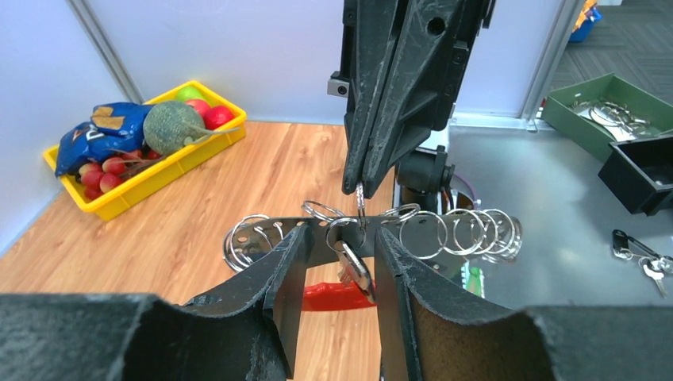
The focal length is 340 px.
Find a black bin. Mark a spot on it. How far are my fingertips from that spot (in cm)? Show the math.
Where the fingertips would meet: at (339, 234), depth: about 14.9 cm
Black bin: at (636, 171), depth: about 57.5 cm
Forward = object depth - fingertip depth = 57.5 - 14.9 = 42.6 cm
Right of the fingertips: about 50.0 cm
Down from the fingertips: about -5.6 cm
Distance = sqrt(forward^2 + right^2 + down^2) = sqrt(42.6^2 + 50.0^2 + (-5.6)^2) = 65.9 cm
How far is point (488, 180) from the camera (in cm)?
68.5
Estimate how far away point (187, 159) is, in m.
0.726
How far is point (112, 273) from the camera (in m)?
0.591
